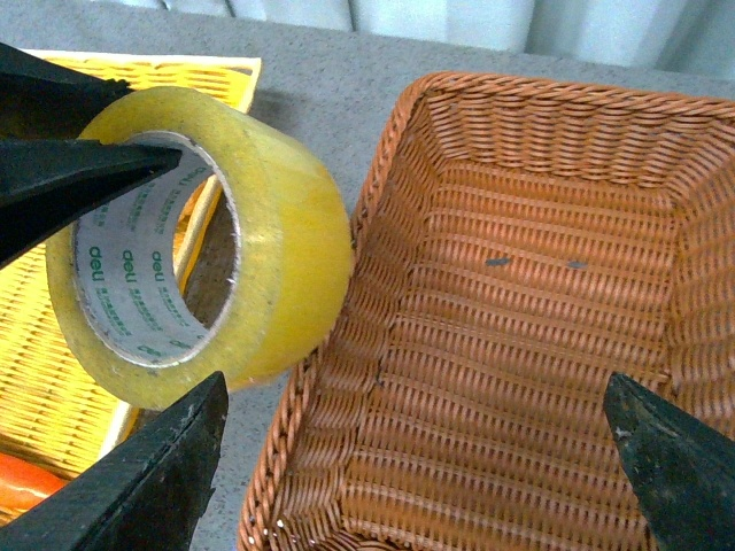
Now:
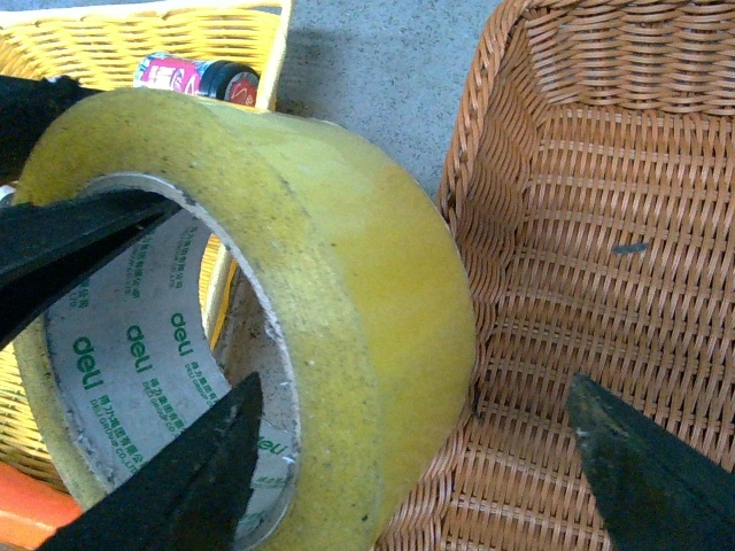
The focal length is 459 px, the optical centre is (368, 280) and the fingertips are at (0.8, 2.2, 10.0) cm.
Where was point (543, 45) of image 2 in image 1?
[441, 115]
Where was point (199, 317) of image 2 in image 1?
[171, 258]
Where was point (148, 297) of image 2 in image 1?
[140, 234]
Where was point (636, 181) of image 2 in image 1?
[504, 216]
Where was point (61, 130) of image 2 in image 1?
[117, 107]
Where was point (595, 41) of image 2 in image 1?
[476, 117]
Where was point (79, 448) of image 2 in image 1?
[86, 314]
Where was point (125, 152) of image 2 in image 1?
[158, 118]
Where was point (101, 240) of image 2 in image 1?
[130, 171]
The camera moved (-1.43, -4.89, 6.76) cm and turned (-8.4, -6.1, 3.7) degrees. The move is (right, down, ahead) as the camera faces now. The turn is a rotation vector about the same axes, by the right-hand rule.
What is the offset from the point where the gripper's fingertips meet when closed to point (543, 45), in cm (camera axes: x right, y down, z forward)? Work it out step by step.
Same point in image 1: (441, 115)
Lens distortion: small
Without the rotation = (441, 115) rotated by (8.4, 6.1, -3.7) degrees = (485, 23)
Parallax in x = 485 - 543 = -58 px
Pixels from centre = 485 - 368 = 117 px
Depth = (focal length * move right - pixels from centre * move ahead) / parallax = (459 * (-1.43) - 117 * 6.76) / (-58) = (-656.37 - 790.92) / (-58) = -1447.29 / (-58) = 25.0 cm
Right of the camera ≈ 9.7 cm
Down from the camera ≈ -13.0 cm
Offset = (right, down, depth) - fingertips = (9.7, -13.0, 25.0) - (0.8, 2.2, 10.0) = (8.9, -15.2, 15.0) cm
If I closed now, would that point be between the fingertips? no
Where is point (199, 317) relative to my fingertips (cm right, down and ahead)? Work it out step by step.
Same point in image 1: (171, 258)
Lens distortion: small
Without the rotation = (171, 258) rotated by (8.4, 6.1, -3.7) degrees = (221, 203)
Parallax in y = 203 - 317 = -114 px
Pixels from centre = 203 - 280 = -77 px
Depth = (focal length * move down - pixels from centre * move ahead) / parallax = (459 * (-4.89) - (-77) * 6.76) / (-114) = (-2244.51 - (-520.52)) / (-114) = -1723.99 / (-114) = 15.1 cm
Right of the camera = (x - centre x) * depth / focal length = (199 - 368) * 15.1 / 459 = -5.6 cm
Down from the camera = (y - centre y) * depth / focal length = (317 - 280) * 15.1 / 459 = 1.2 cm
Offset = (right, down, depth) - fingertips = (-5.6, 1.2, 15.1) - (0.8, 2.2, 10.0) = (-6.4, -1.0, 5.1) cm
If I closed now, would that point be between the fingertips? no
